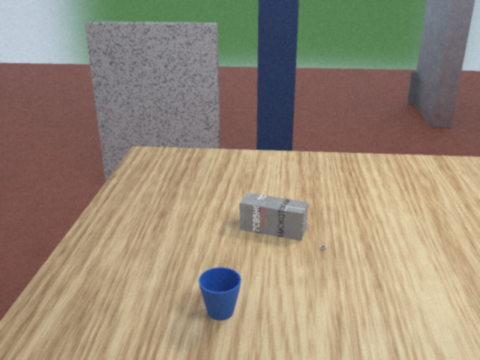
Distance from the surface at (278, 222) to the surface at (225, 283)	20.7 cm
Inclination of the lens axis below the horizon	26 degrees
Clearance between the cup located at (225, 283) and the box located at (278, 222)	19.9 cm
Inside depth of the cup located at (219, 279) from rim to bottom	5.4 cm
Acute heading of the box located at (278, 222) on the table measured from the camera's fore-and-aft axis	70 degrees
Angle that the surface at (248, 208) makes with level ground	89 degrees
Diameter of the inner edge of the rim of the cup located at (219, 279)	5.6 cm
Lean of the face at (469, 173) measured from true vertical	90 degrees
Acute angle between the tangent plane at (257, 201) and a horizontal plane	0 degrees
